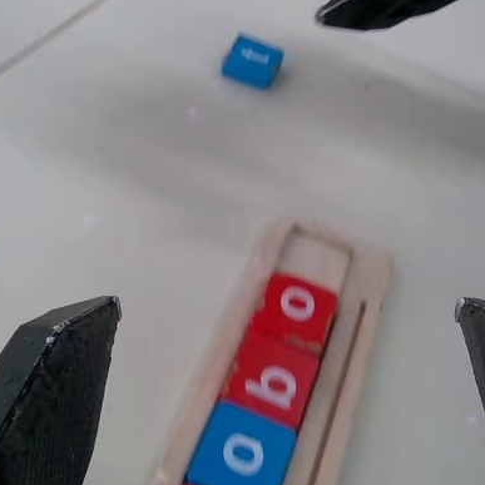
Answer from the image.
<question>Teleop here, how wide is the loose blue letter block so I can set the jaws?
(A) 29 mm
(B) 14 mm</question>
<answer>A</answer>
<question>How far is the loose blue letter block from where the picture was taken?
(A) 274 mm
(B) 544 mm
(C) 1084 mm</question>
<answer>A</answer>
